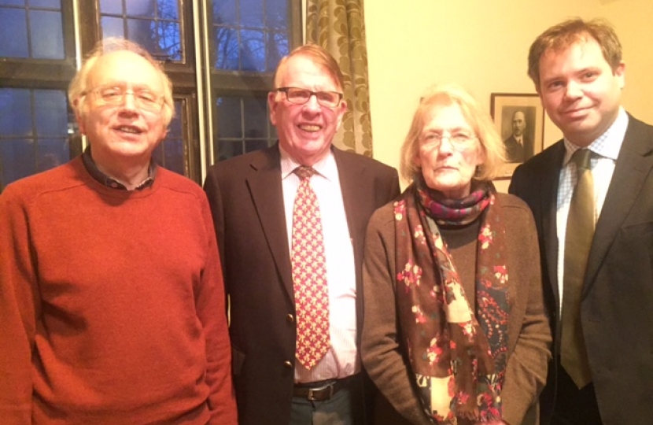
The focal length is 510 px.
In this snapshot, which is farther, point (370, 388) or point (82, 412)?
point (370, 388)

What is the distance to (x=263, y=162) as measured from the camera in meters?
1.70

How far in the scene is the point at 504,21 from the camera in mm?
3264

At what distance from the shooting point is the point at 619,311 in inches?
59.4

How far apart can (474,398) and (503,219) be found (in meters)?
0.54

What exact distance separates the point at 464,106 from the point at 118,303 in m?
1.11

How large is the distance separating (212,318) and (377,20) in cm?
199

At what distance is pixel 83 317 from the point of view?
126 centimetres

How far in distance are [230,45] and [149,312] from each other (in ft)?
6.01

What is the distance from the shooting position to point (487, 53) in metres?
3.22

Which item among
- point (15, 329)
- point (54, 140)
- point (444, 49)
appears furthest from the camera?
point (444, 49)

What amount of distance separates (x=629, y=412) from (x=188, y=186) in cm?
147

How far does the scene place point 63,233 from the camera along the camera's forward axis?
4.19 ft

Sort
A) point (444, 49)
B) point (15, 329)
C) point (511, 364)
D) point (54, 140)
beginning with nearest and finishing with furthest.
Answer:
point (15, 329), point (511, 364), point (54, 140), point (444, 49)

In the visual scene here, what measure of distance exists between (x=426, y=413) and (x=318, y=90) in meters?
1.04

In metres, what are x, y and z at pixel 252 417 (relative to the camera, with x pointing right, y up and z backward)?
(-0.23, -0.65, -1.61)

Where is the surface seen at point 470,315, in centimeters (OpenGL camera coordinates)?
(41, -29, -145)

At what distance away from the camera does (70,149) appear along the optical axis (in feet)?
7.86

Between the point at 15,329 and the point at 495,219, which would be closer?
the point at 15,329

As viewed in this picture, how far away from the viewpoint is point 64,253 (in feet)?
4.15

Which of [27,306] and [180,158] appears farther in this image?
[180,158]

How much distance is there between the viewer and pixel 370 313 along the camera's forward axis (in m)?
1.52

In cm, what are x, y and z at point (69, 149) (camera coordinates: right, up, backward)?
(-121, 29, -240)
